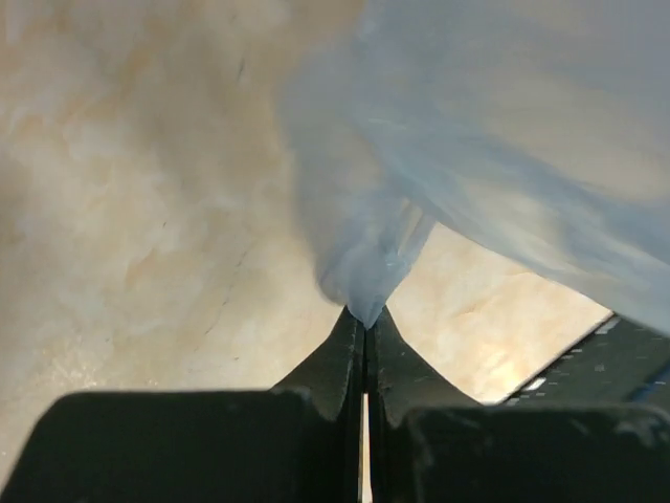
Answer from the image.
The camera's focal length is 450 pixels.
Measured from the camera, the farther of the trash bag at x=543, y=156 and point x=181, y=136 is the trash bag at x=543, y=156.
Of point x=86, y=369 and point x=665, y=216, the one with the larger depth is point x=665, y=216.
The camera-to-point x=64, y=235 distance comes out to 7.7 inches.
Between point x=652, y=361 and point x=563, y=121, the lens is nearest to point x=563, y=121.
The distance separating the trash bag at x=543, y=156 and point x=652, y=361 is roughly 6.7 inches.
